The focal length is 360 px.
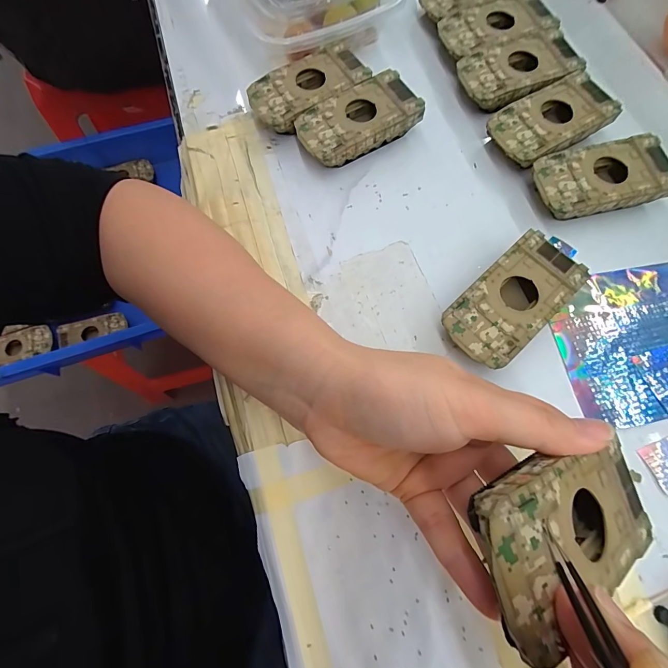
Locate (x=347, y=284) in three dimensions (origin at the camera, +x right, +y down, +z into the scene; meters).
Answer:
(0.010, -0.036, 0.264)

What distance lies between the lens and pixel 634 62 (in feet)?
1.114

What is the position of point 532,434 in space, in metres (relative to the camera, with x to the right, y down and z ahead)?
(0.076, 0.039, 0.138)

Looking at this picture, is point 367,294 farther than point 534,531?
Yes

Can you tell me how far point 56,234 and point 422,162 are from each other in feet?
0.898

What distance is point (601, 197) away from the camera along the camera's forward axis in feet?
0.842

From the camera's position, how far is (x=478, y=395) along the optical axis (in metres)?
0.138

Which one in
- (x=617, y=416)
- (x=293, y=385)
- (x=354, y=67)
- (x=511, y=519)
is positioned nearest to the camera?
(x=511, y=519)

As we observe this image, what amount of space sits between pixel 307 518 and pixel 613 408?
20.7 centimetres

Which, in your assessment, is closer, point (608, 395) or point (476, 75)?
point (608, 395)

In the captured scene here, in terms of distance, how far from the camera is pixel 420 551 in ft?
0.684

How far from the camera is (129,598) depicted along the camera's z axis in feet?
0.880

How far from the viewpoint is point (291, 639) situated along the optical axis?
19.8 centimetres

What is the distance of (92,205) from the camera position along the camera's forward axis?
23.6 centimetres

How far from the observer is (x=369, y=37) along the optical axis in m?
0.333

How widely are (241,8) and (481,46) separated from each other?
218 mm

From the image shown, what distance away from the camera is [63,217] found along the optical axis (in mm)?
230

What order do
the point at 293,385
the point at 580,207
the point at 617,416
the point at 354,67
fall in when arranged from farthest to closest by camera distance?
the point at 354,67 → the point at 580,207 → the point at 617,416 → the point at 293,385

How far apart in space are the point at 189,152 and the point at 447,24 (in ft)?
0.826

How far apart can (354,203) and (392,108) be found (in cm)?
7.8

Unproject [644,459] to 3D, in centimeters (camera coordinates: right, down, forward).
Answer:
(19.3, 7.8, 22.4)

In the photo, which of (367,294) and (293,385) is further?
(367,294)

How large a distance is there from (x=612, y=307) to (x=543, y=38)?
239 millimetres
